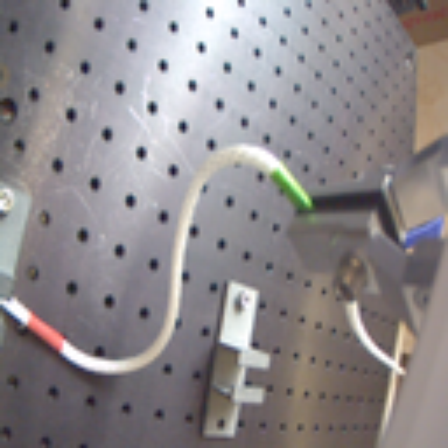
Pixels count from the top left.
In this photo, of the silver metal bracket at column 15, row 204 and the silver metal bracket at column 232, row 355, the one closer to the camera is the silver metal bracket at column 15, row 204.
